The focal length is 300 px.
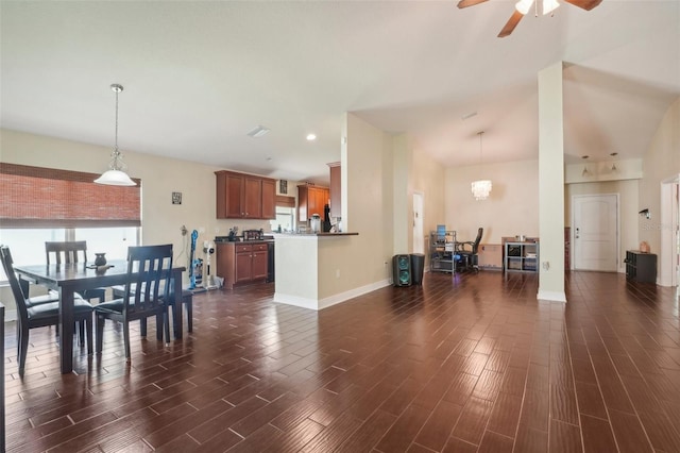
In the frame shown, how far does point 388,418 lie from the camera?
5.88 feet

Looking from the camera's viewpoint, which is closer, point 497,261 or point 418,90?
point 418,90

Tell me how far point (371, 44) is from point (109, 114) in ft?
11.6

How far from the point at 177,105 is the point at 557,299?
6.00 m

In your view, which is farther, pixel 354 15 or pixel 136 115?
pixel 136 115

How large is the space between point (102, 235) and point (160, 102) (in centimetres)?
263

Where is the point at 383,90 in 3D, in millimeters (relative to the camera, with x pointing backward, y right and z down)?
(-4211, 594, -1871)

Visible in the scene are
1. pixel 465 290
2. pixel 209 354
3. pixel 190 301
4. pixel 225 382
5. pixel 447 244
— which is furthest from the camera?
pixel 447 244

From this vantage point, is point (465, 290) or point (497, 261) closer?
point (465, 290)

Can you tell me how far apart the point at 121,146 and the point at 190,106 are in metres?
1.86

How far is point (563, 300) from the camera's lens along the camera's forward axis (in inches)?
175

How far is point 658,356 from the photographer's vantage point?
8.46 feet

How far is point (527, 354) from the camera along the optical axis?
266cm

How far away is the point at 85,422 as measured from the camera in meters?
1.79

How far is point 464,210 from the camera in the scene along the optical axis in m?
8.98

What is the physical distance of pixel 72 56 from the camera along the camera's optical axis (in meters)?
2.92

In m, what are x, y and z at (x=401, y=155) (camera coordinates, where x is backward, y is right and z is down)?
(-6.27, 1.26, -1.45)

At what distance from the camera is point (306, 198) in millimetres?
8297

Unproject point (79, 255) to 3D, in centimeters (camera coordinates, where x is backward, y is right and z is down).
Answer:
(-425, -364, 41)

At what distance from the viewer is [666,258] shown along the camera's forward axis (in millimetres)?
5418

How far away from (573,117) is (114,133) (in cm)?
780

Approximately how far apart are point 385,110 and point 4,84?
459cm

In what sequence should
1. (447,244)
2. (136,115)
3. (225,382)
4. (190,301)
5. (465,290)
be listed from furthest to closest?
(447,244)
(465,290)
(136,115)
(190,301)
(225,382)
